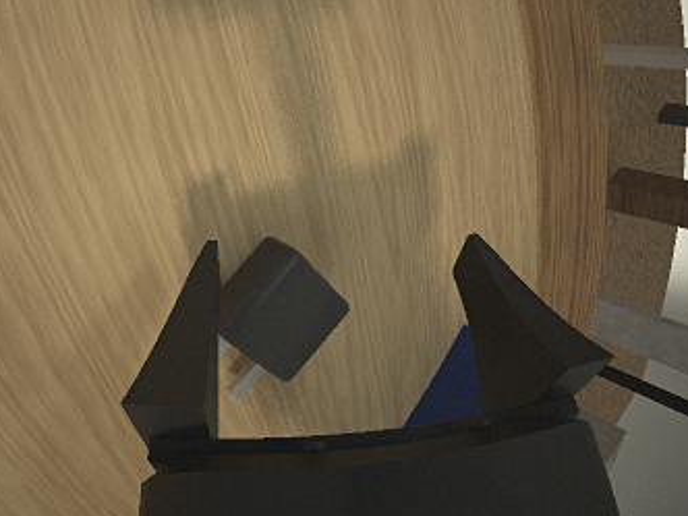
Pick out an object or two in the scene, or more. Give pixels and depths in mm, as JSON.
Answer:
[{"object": "charger", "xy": [276, 313], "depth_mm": 165}]

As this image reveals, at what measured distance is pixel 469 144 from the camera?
24.5cm

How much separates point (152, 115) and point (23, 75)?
0.150 ft

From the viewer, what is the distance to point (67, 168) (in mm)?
125

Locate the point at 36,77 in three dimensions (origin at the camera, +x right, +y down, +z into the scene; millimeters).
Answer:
(-93, -54, 109)

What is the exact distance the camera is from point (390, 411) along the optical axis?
274mm

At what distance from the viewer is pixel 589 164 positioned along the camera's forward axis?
0.37 metres

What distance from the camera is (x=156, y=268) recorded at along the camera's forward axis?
0.510ft

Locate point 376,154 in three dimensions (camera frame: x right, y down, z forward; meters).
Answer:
(0.015, -0.046, 0.203)

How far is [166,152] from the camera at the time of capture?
0.475 ft

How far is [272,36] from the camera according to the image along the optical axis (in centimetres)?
15.5

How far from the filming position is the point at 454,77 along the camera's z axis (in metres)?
0.22
